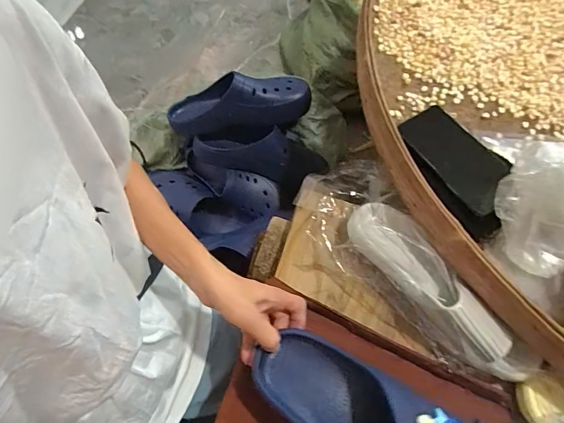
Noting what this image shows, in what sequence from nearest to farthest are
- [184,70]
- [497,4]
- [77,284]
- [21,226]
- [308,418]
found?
[21,226]
[77,284]
[308,418]
[497,4]
[184,70]

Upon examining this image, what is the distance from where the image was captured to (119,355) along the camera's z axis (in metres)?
0.35

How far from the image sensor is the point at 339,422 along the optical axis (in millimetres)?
370

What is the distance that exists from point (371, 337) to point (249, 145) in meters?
0.50

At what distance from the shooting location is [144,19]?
1.84 metres

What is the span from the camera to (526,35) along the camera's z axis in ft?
2.28

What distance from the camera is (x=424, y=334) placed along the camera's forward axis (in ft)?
1.65

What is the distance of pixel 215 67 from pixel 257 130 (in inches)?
39.95

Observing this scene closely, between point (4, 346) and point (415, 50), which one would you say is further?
point (415, 50)

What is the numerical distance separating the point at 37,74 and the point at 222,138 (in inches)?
24.13

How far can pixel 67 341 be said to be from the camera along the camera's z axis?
0.27 meters

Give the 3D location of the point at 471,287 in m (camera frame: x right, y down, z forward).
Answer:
(0.214, 0.086, 0.448)

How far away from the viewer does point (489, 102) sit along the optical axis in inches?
25.07

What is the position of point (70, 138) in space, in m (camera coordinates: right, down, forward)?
(-0.161, -0.055, 0.277)

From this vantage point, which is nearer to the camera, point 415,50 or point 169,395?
point 169,395

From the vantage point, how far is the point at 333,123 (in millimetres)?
1124

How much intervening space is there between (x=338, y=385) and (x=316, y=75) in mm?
1300

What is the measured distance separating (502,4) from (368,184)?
0.45 meters

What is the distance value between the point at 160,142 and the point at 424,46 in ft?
2.30

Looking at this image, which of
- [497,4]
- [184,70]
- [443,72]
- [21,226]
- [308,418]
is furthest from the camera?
[184,70]

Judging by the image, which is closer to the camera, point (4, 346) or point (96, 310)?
point (4, 346)

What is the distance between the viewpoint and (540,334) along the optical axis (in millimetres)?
417

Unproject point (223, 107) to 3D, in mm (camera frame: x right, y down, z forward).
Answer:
(-126, -222, 805)
